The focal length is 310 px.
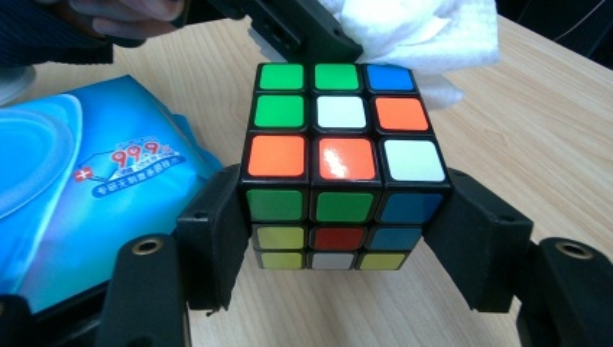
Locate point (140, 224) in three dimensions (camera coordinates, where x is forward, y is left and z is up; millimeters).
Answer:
(134, 70, -22)

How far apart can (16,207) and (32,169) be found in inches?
0.76

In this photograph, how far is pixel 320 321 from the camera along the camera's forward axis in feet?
0.53

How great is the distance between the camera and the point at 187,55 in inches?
13.46

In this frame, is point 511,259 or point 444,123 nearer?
point 511,259

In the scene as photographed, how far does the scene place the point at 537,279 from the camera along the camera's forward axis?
6.1 centimetres

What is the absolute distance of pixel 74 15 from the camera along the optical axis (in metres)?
0.16

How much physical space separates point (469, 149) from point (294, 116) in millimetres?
210

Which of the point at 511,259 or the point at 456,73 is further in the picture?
the point at 456,73

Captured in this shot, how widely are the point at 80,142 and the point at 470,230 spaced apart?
0.17 metres

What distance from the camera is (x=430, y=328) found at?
161 mm

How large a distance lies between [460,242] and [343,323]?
10.8 cm

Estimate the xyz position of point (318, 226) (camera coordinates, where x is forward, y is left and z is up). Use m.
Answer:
(0.086, -0.004, -0.014)

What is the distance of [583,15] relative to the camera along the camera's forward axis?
1.17 m

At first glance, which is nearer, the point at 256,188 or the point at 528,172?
the point at 256,188

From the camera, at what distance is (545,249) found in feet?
0.20

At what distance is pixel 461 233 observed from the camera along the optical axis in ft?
0.24

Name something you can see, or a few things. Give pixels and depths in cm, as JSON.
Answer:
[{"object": "puzzle cube", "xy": [337, 158], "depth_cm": 7.6}, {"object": "wipe", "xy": [419, 36], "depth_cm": 11.1}, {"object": "counter", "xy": [534, 145], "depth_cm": 25.1}]
